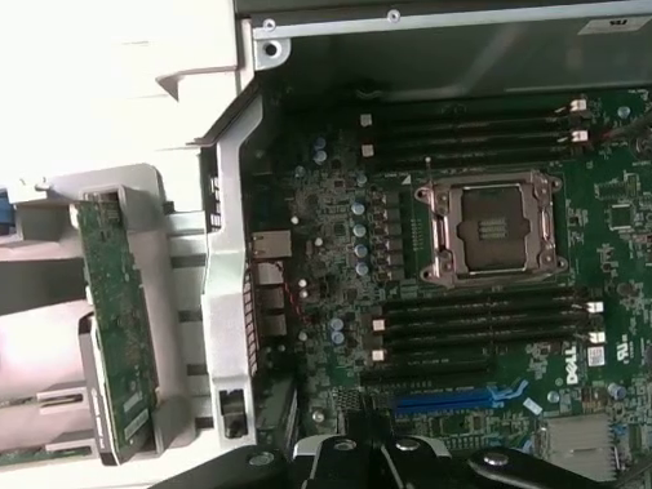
(1) Estimate depth: point (382, 274). Answer in inches.
Solution: The camera is 13.8 in from point (382, 274).
(2) Depth to point (416, 329), please. Answer in inches.
Solution: Maybe 13.7 in.
(3) Find the depth of point (440, 278). Answer in inches.
Solution: I'd estimate 13.7 in.
(4) Check whether the distance from the camera to point (479, 394) exceeds 5.5 in.
Solution: yes
